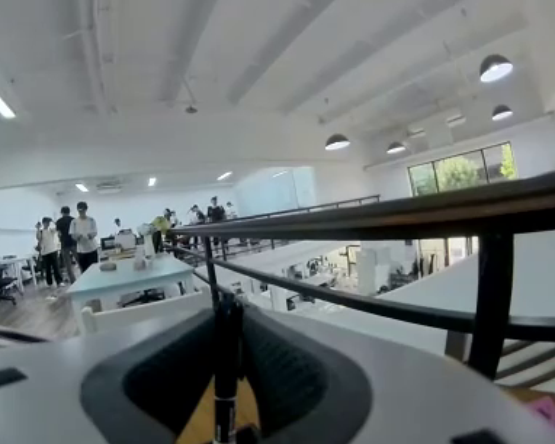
> From where the camera sits, does the point at (x=288, y=111) lie nearer than the point at (x=201, y=121)? (yes/no)
no
> What's the distance between the point at (x=263, y=89) and the point at (x=131, y=247) in meters? A rough figure will do. Digits only.
3.6
> From where the camera sits, does the point at (x=214, y=66) lie nearer than the point at (x=317, y=121)? (yes/no)
yes
> Does the point at (x=131, y=247) fall at a range of less than 4 metres from the camera? (yes/no)
yes
> Please report the distance between the lens and the point at (x=150, y=13). Report lengths in meters. A rough figure will do. Digits only.
1.5
